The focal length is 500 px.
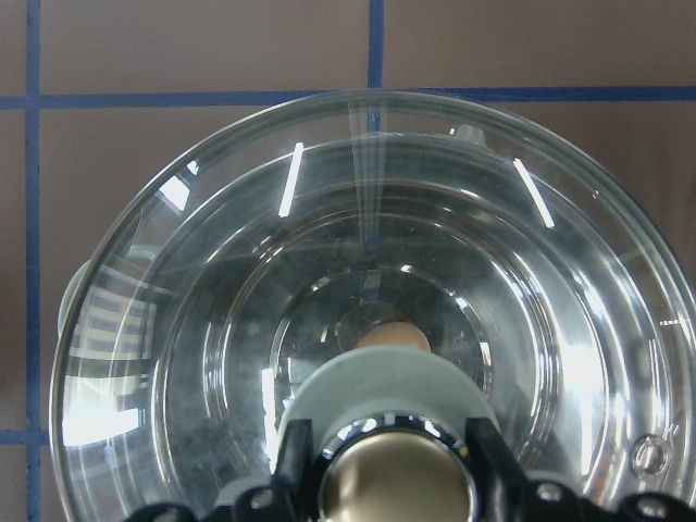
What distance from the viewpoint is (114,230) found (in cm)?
19.4

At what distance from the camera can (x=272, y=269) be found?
0.899ft

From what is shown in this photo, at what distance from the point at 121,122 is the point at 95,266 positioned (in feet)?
0.640

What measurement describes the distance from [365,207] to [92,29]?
25.4 cm

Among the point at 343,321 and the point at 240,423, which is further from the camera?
the point at 343,321

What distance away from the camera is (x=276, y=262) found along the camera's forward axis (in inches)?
10.70

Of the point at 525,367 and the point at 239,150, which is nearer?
the point at 239,150

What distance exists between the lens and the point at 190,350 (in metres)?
0.246

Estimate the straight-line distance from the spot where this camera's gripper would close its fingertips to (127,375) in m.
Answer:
0.122

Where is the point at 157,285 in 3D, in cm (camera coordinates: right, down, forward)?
(-8.6, 1.2, 22.0)

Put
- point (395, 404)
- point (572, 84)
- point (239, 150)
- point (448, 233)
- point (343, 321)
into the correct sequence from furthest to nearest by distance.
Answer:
1. point (572, 84)
2. point (343, 321)
3. point (448, 233)
4. point (239, 150)
5. point (395, 404)

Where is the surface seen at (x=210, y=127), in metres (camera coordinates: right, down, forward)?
(-0.101, -0.091, 0.350)

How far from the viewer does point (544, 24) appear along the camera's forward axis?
344mm

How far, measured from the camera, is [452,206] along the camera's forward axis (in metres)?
0.245

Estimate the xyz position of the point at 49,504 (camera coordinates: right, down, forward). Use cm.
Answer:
(-21.5, 17.4, 35.2)

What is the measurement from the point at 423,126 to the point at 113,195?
0.244m

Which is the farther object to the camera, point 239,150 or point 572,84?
point 572,84

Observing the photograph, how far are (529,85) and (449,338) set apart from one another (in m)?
0.185

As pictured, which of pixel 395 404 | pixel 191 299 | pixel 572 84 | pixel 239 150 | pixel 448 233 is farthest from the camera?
pixel 572 84

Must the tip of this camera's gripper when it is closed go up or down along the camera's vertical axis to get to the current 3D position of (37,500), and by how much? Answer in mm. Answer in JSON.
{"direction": "down", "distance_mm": 112}

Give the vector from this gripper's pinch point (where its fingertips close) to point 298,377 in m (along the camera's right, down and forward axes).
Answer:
(-0.042, 0.006, 0.117)

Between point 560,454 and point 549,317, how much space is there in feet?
0.225

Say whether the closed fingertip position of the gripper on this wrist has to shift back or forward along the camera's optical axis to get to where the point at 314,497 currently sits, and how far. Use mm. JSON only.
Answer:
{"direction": "back", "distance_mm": 27}

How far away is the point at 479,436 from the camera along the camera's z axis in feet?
0.463

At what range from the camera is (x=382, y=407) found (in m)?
0.150

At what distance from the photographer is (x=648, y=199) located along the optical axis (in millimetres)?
341

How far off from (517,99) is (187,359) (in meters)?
0.268
